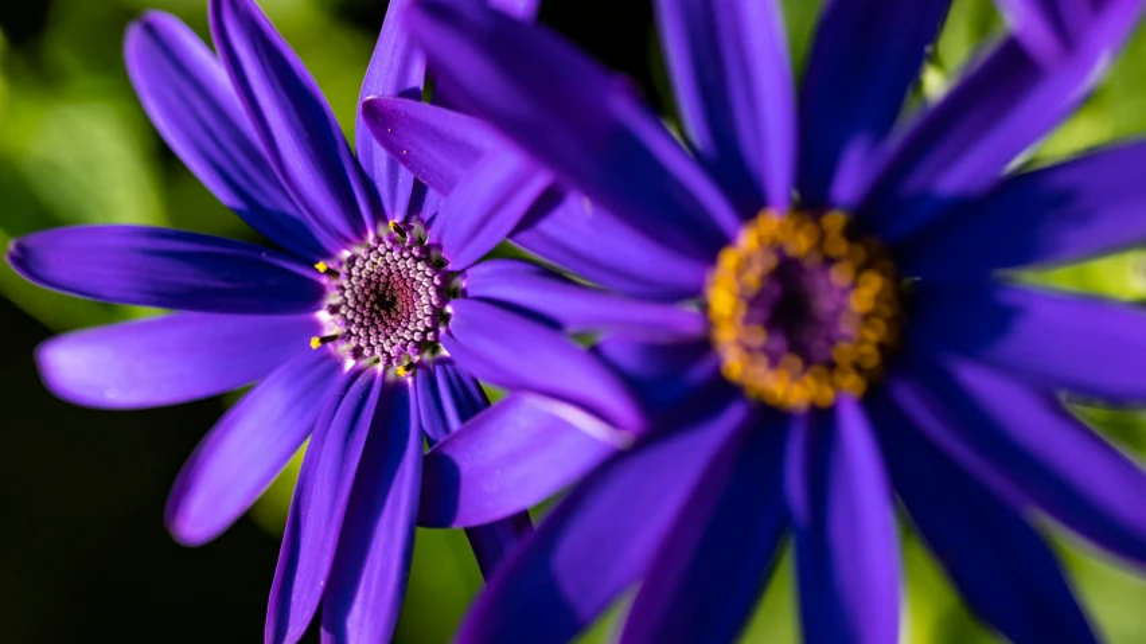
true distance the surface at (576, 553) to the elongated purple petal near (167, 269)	1 inch
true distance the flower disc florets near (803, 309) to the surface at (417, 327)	1 inch
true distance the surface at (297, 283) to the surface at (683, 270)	1 inch
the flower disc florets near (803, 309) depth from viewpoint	3 inches
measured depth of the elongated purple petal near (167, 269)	3 inches
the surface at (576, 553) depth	3 inches
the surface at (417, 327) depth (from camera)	3 inches
